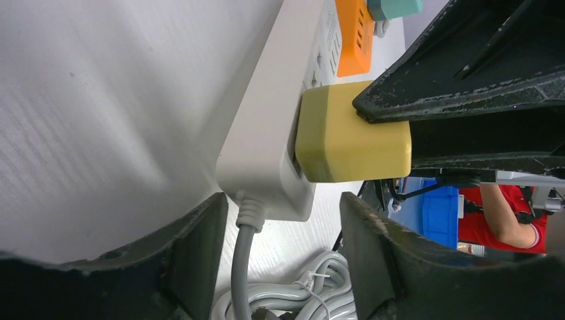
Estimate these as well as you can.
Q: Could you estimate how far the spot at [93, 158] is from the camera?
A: Close to 10.6 centimetres.
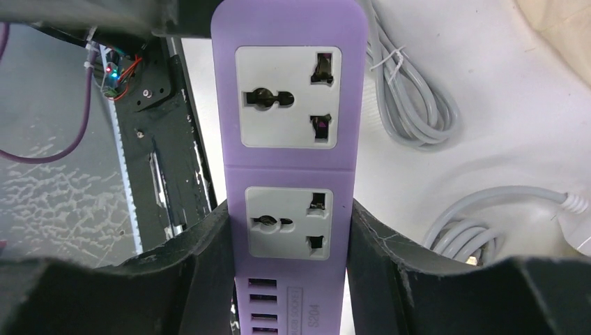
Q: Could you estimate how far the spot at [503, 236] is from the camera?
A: Close to 24.1 centimetres.
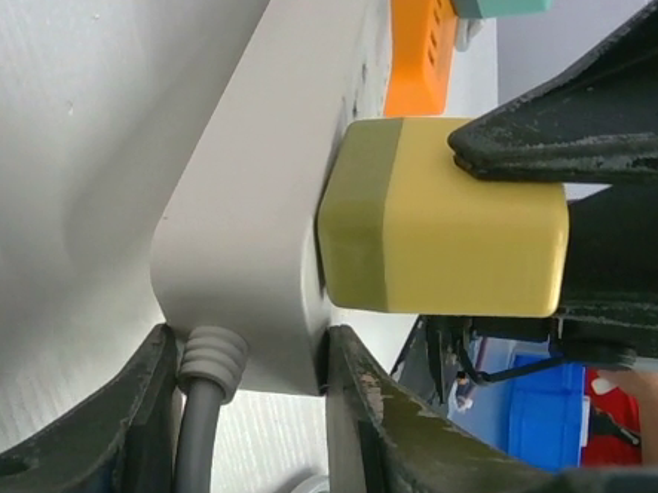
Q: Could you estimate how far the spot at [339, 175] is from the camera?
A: Close to 13.0 centimetres.
